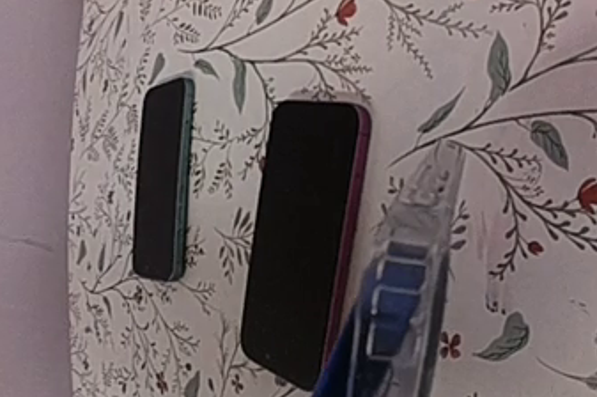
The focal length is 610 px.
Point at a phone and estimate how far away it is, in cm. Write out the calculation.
Location: (317, 140)
Edges: (282, 376), (323, 103)
Size in pixels = sqrt((323 - 282)^2 + (376 - 103)^2) = 276 px
Real size: about 14.4 cm
Depth = focal length * real size / size in pixels = 610 * 14.4 / 276 = 31.8 cm
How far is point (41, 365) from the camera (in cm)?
64.4
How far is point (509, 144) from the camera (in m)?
0.231
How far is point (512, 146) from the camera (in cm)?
23.0
